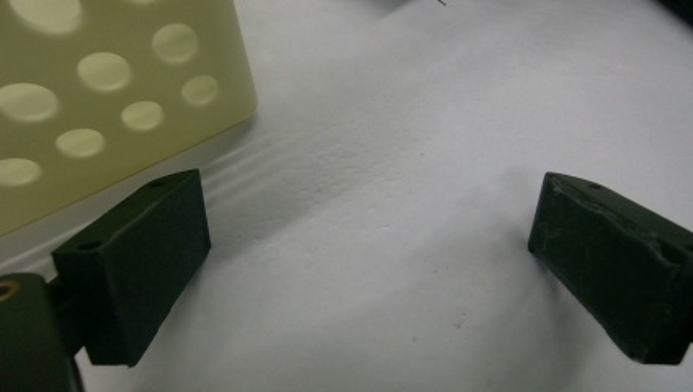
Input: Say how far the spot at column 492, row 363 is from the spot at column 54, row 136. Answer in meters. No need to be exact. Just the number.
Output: 0.12
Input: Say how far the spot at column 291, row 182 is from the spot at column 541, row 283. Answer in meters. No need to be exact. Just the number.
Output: 0.07
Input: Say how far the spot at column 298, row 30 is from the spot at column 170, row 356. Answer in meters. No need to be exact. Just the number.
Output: 0.11
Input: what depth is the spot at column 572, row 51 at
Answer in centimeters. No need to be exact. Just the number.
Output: 13
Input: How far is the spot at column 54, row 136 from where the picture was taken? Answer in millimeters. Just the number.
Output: 79
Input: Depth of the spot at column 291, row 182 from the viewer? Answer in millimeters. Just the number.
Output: 105
